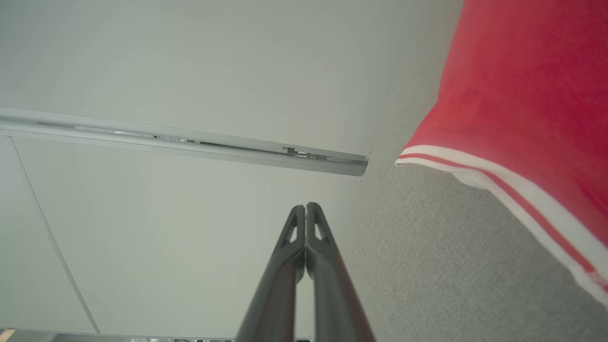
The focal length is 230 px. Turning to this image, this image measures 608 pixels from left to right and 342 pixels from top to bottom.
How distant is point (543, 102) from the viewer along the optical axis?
9.3 cm

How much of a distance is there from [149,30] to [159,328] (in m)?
1.24

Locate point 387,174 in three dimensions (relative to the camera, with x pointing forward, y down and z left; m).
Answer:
(0.322, -0.021, -0.115)

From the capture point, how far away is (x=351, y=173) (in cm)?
73.3

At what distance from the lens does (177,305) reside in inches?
39.95

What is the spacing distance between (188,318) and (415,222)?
1.19 meters

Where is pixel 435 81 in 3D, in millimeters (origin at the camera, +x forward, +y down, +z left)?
(245, -115, -139)

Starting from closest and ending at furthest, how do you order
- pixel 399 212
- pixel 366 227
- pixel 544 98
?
1. pixel 544 98
2. pixel 399 212
3. pixel 366 227

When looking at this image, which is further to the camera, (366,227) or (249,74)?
(249,74)

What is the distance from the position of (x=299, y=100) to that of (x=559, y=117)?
1.879ft

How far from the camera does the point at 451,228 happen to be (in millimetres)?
198

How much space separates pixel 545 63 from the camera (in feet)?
0.30

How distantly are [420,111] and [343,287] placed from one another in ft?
0.86

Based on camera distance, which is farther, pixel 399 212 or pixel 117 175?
pixel 117 175

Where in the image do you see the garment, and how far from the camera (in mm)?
(517, 95), 102 mm

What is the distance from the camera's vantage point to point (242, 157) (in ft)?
2.24

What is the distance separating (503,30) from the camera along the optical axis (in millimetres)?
111

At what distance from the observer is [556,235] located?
0.283 feet
